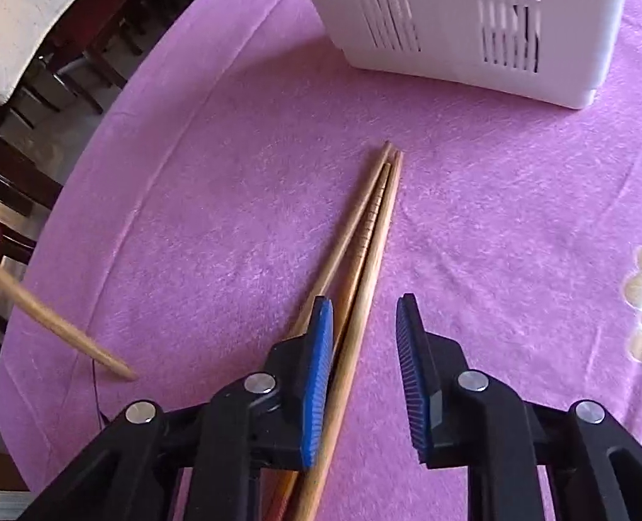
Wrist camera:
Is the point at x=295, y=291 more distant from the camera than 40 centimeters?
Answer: no
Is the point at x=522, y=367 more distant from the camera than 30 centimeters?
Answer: no
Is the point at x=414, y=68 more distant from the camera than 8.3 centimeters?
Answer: yes
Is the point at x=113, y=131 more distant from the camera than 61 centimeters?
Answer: no
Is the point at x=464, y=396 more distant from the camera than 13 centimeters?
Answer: no
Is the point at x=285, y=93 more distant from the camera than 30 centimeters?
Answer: no
